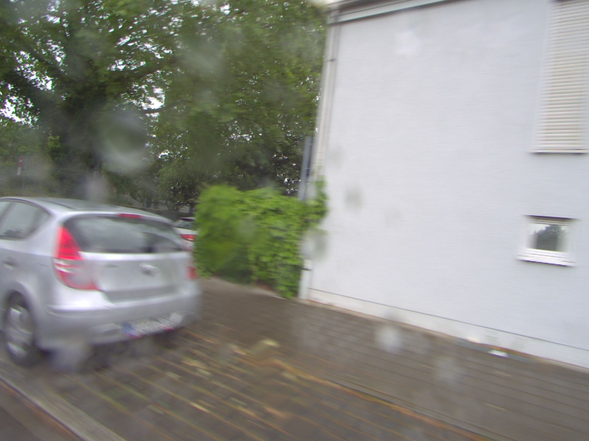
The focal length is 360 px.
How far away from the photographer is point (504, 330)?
5525mm

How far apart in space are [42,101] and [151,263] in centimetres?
1357

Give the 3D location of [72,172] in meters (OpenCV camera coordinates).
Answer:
(-8.66, -1.78, 14.09)

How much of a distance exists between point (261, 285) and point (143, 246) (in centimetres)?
456

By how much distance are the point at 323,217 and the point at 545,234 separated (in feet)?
11.9

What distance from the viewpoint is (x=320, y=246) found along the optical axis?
723cm

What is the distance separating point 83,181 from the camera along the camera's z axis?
568 inches

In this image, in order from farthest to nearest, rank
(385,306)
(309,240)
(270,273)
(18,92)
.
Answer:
(18,92) > (270,273) > (309,240) > (385,306)

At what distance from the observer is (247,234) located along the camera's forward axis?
7.85 m

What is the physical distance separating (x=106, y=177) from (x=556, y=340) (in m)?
36.2

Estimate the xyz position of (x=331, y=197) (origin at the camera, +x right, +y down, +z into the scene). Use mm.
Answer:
(716, -442, 7180)

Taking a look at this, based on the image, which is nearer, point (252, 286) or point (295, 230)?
point (295, 230)

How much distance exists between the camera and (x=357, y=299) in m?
6.75

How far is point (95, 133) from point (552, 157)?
46.3 ft

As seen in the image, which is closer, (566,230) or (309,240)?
(566,230)

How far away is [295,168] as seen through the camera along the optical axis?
25.5 metres

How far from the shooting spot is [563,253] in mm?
5343

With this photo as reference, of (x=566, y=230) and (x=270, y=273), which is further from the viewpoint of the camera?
(x=270, y=273)

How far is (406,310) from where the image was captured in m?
6.28

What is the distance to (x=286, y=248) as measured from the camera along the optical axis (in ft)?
24.0

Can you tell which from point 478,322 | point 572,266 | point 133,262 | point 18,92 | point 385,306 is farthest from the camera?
point 18,92

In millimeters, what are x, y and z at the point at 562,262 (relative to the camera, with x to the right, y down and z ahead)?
(3897, 591, 5321)

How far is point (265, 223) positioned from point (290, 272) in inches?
44.6
